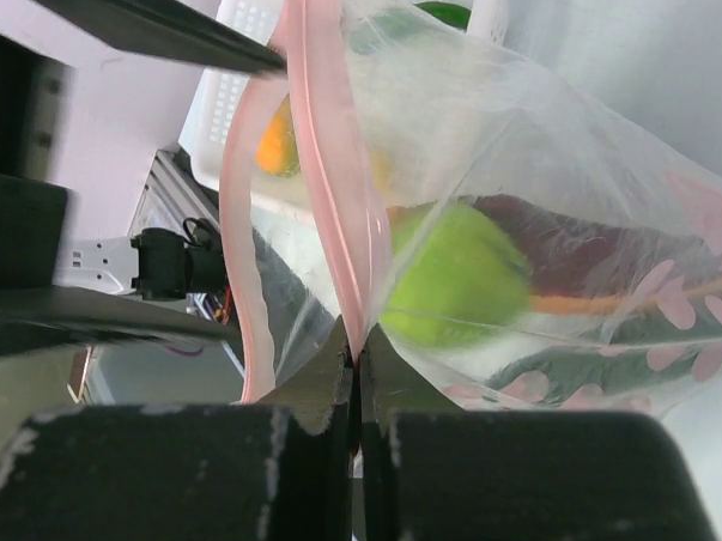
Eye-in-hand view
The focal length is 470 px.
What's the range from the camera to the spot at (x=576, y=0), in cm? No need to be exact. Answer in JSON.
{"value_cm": 39}
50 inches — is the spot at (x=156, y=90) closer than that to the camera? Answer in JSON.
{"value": true}
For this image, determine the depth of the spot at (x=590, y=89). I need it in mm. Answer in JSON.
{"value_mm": 375}
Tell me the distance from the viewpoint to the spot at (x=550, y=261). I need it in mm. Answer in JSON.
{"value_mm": 357}
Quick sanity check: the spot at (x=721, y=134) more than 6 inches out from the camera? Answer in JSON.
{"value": true}
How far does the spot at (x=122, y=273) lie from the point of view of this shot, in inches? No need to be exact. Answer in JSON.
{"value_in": 21}
